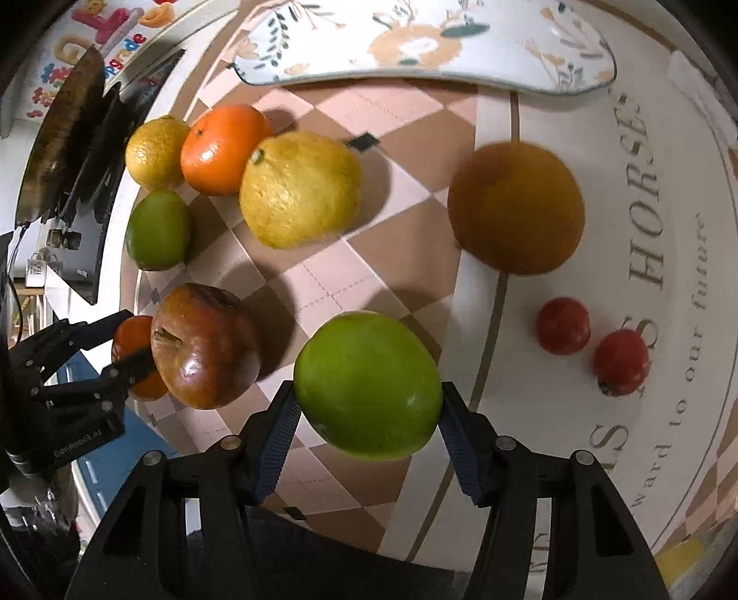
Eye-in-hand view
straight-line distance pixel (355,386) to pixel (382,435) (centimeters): 2
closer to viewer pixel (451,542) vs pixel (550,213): pixel (550,213)
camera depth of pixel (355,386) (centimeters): 9
